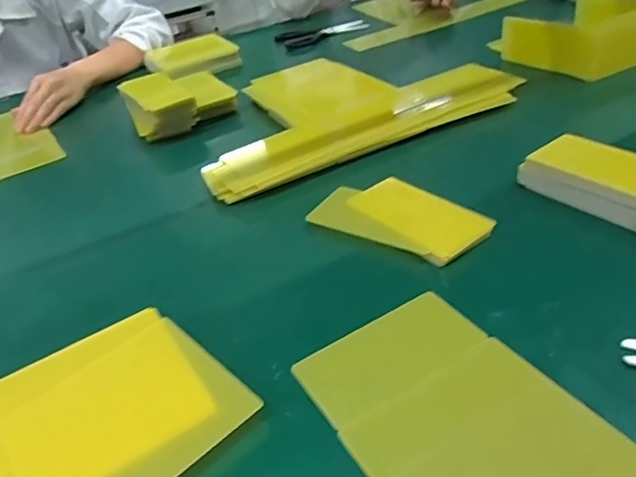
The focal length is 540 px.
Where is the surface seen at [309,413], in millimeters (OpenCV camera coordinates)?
(-6, 120, 369)

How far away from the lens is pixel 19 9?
1008 mm

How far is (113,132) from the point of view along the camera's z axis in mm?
809

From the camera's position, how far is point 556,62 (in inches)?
31.82

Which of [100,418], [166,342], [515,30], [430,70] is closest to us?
[100,418]

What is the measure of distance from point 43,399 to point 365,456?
0.801ft

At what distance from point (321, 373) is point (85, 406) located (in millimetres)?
180

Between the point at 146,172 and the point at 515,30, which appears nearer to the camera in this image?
the point at 146,172

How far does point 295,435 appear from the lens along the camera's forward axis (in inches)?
14.04

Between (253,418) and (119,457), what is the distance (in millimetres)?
89

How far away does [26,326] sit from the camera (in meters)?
0.53

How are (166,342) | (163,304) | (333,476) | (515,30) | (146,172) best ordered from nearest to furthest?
1. (333,476)
2. (166,342)
3. (163,304)
4. (146,172)
5. (515,30)

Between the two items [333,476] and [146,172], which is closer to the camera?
[333,476]

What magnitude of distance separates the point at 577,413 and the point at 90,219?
56.7 centimetres

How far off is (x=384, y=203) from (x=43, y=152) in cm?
52.9

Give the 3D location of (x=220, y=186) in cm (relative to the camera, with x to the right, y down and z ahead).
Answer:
(-11.1, -5.8, 60.9)

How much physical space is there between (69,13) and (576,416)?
3.650 feet

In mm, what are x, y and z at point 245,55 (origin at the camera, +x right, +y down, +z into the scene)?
(-158, -399, 1170)

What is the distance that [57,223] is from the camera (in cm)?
66.3

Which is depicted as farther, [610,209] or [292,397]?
[610,209]

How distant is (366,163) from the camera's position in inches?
25.08

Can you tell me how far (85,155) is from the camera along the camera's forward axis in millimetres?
769

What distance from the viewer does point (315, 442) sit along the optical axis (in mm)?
351
